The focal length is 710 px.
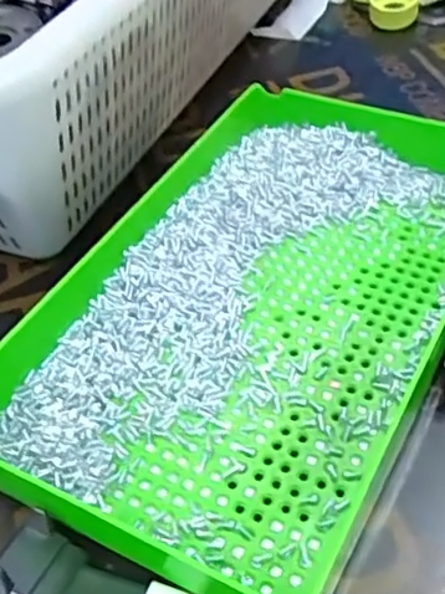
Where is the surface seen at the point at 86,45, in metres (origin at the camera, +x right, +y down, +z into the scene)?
(-0.056, -0.103, 0.301)

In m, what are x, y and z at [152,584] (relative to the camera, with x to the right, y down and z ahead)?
(-0.023, 0.093, 0.224)

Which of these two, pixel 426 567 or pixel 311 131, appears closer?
pixel 426 567

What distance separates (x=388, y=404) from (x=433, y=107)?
236 mm

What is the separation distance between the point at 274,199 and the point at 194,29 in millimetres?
122

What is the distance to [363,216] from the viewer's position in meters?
0.339

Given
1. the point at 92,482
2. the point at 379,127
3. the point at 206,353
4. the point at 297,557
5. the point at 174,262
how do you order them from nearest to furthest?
the point at 297,557 → the point at 92,482 → the point at 206,353 → the point at 174,262 → the point at 379,127

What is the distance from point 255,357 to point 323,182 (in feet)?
0.353

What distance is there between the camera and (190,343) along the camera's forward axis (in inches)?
11.42

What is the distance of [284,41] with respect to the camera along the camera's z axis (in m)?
0.493

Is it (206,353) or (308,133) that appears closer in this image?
(206,353)

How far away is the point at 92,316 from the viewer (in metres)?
0.298

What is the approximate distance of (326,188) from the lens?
0.346m

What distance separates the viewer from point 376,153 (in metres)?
0.360

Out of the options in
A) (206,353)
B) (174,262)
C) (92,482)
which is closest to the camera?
(92,482)

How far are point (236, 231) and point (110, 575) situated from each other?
0.165 meters

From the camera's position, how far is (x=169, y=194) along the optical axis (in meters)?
0.343

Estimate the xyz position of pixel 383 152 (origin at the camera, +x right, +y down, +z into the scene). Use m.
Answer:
(0.082, -0.073, 0.361)

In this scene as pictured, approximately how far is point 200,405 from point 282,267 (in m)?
0.083

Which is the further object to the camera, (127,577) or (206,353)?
(206,353)

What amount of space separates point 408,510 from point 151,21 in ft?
0.812

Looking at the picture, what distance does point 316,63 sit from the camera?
1.614 feet

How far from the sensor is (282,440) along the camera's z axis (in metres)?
0.257
